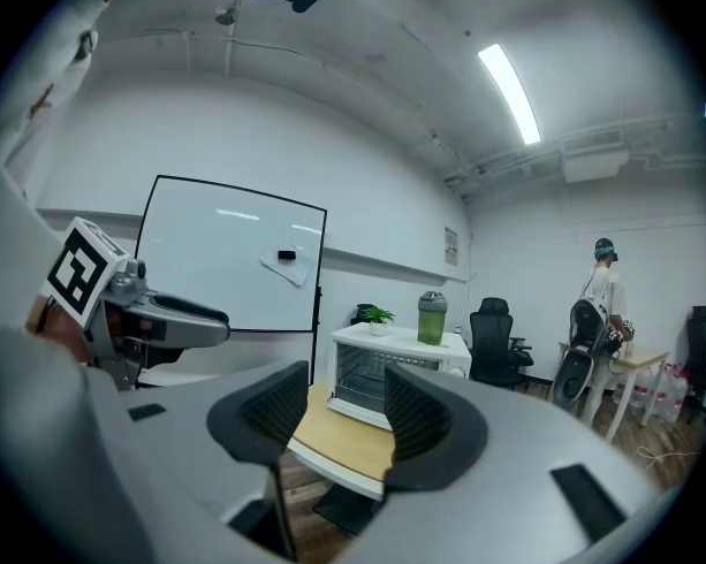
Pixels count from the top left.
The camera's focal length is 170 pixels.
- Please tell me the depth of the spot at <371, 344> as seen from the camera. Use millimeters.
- ~494 mm
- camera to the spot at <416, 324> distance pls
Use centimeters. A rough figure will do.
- ~226 cm
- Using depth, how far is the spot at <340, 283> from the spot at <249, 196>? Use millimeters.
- ~1058 mm
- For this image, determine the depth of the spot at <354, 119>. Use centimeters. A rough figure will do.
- ~156 cm
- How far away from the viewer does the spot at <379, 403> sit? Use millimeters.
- ~481 mm
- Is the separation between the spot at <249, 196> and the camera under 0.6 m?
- no
